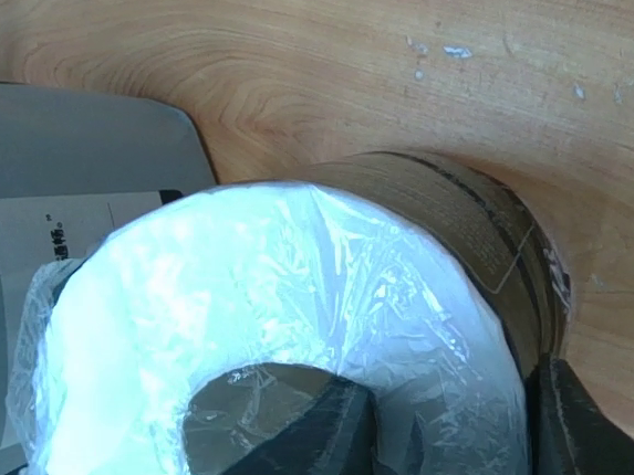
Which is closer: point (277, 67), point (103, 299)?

Point (103, 299)

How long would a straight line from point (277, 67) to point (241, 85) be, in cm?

Around 1.5 cm

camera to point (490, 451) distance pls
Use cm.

Around 11.6 cm

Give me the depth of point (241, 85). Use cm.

Around 25.1 cm

